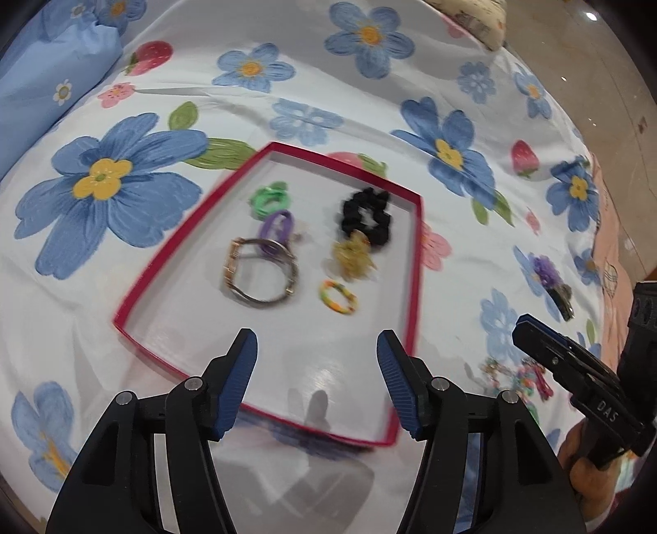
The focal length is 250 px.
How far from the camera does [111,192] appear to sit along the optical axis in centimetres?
20.7

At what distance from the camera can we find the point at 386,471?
5.38 inches

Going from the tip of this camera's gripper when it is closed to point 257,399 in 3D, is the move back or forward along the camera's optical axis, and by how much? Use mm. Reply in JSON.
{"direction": "forward", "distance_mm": 26}

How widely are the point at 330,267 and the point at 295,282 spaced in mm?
40

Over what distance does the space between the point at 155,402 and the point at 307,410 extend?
0.120 metres

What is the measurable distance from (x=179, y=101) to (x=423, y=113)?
472 mm

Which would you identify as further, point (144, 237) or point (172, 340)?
point (144, 237)

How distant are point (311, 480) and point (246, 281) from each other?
164mm

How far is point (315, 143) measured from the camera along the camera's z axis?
351mm

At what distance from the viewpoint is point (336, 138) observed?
0.359 metres

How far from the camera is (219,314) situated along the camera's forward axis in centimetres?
18.6

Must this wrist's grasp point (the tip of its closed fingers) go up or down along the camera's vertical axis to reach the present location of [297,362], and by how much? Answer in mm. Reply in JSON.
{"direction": "down", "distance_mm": 34}

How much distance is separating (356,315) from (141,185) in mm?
265

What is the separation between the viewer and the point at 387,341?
104mm

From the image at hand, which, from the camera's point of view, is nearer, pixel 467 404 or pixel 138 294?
pixel 467 404

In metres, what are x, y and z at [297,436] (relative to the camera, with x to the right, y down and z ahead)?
(-0.013, 0.110, 0.142)

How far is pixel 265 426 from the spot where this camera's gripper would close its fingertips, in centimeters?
7.8

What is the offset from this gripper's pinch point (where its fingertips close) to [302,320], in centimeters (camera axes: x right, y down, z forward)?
(-1.1, 0.5, 7.1)

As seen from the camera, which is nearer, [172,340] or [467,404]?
[467,404]

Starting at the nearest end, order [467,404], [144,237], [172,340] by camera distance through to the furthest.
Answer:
[467,404], [172,340], [144,237]

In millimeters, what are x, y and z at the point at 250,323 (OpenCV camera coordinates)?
(-51, 41, 188)

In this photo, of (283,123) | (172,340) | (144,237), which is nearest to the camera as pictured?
(172,340)

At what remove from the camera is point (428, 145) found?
43.1 centimetres

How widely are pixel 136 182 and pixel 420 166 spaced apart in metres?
0.422

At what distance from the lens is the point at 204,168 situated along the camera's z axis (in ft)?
0.857

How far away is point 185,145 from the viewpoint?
269 mm

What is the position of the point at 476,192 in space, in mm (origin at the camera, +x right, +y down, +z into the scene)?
(317, -156, 415)
